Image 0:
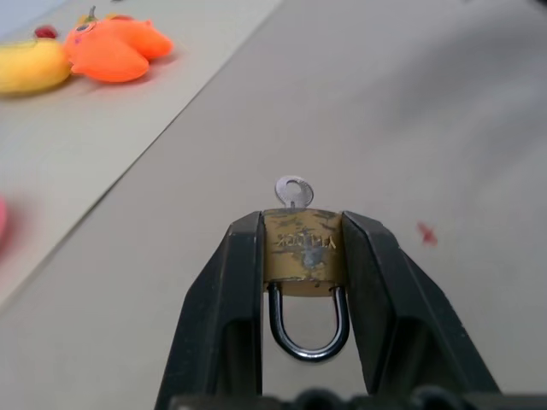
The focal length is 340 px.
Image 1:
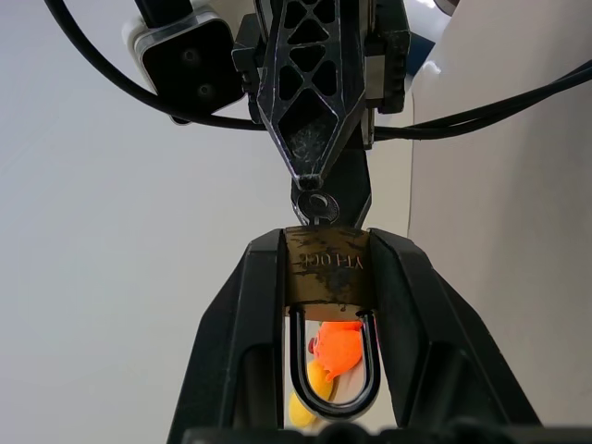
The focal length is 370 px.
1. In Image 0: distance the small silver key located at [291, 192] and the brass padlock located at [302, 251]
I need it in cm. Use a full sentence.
distance from the small silver key located at [291, 192] to the brass padlock located at [302, 251] is roughly 3.0 centimeters
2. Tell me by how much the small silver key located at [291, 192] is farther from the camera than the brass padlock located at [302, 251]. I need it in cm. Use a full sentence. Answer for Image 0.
How much farther the small silver key located at [291, 192] is than the brass padlock located at [302, 251] from the camera: 2.5 centimeters.
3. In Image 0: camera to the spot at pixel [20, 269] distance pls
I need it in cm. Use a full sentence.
The camera sees the spot at pixel [20, 269] at a depth of 20.9 centimeters.
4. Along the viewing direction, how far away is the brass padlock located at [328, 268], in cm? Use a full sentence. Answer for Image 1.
The brass padlock located at [328, 268] is at a depth of 9.2 centimeters.
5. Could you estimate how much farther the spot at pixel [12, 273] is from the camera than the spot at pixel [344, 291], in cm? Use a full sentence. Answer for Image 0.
Relative to the spot at pixel [344, 291], the spot at pixel [12, 273] is further back by 11.9 centimeters.
